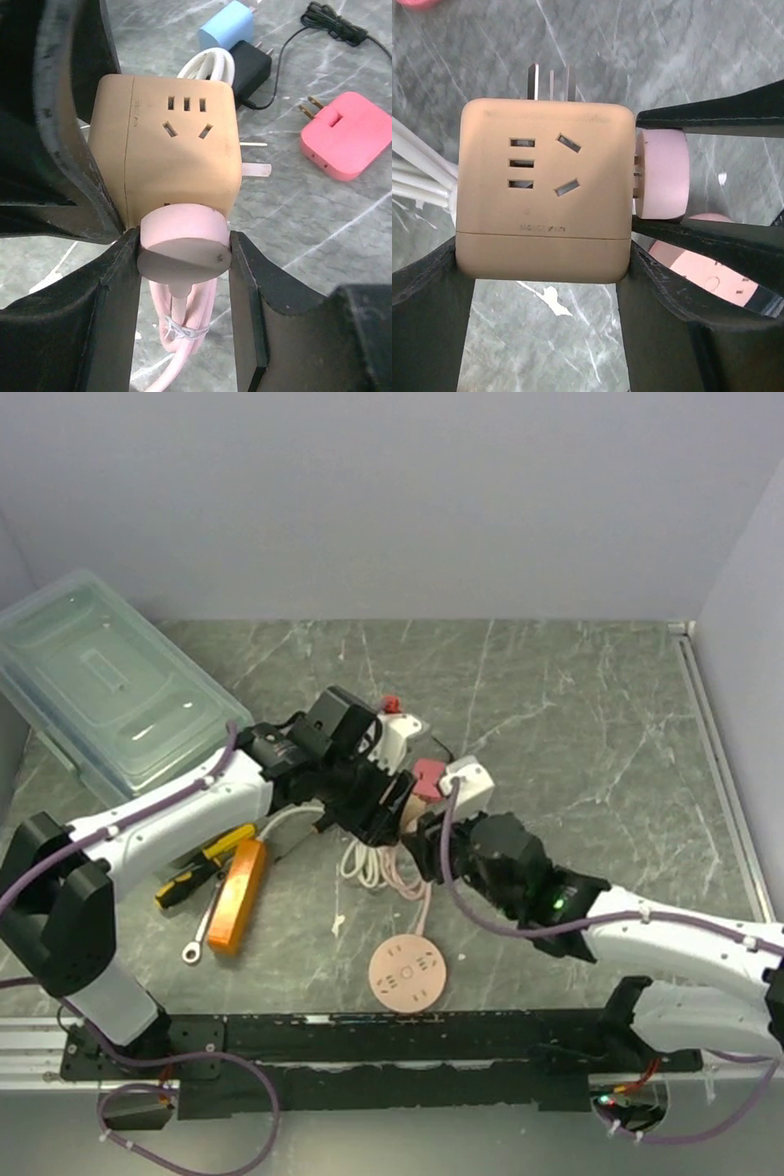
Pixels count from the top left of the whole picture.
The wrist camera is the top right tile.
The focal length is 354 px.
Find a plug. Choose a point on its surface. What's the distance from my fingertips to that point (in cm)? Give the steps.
Where the fingertips would meet: pixel (547, 239), depth ≈ 14.9 cm
Plug: pixel (662, 175), depth ≈ 12.0 cm
Ahead = object depth - fingertip depth = 12.0 - 14.9 = -2.9 cm
Right of the fingertips ≈ 4.0 cm
Down from the fingertips ≈ -2.5 cm
Straight-line distance = √(ahead² + right² + down²) = √((-2.9)² + 4.0² + (-2.5)²) = 5.5 cm
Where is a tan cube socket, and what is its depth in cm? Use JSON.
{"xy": [544, 188], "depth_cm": 10.9}
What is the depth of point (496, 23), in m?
0.234
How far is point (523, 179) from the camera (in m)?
0.109
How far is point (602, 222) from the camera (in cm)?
11.0
